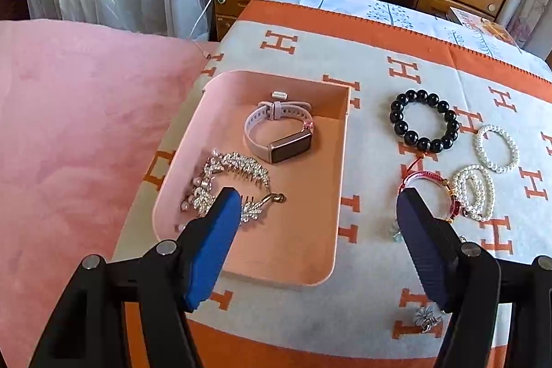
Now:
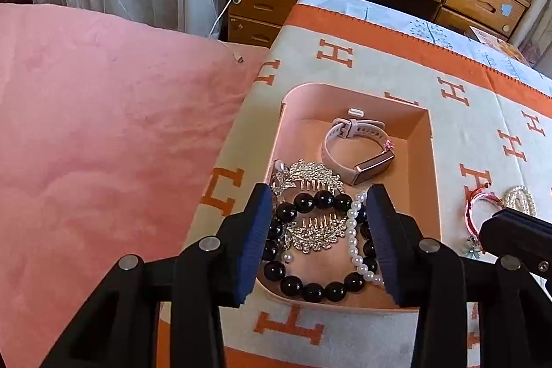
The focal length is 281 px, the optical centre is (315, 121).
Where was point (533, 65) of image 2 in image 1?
[523, 43]
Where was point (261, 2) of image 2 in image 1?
[245, 0]
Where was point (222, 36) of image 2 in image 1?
[212, 36]
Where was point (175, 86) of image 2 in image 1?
[150, 86]
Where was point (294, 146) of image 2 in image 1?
[223, 129]
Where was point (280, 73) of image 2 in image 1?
[222, 65]
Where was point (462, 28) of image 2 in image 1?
[444, 9]
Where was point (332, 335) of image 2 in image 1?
[240, 303]
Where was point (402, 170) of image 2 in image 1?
[328, 149]
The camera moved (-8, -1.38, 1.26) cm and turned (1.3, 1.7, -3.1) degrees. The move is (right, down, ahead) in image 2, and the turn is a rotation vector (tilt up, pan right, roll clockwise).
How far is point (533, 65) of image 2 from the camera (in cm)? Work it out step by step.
In image 1: (523, 43)
Lens distortion: too large to triangulate
Depth ≈ 89.2 cm
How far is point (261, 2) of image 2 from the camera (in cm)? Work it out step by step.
In image 1: (245, 0)
Lens distortion: too large to triangulate
Depth ≈ 106.9 cm
